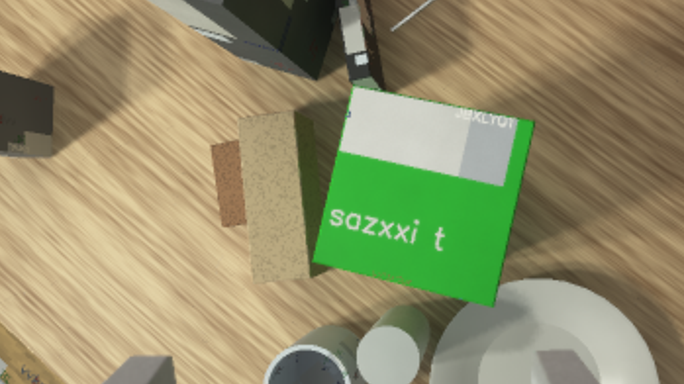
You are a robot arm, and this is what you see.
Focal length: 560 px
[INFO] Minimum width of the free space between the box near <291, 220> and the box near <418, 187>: 43 mm
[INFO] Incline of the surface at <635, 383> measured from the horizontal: 32°
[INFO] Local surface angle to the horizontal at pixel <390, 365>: 0°
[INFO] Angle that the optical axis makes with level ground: 76°
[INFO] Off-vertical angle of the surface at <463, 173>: 90°
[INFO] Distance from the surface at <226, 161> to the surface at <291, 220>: 84 mm
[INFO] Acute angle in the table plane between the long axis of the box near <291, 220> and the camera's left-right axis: 84°
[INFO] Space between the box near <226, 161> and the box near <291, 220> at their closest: 10 mm
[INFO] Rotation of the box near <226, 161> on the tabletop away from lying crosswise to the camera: 80°
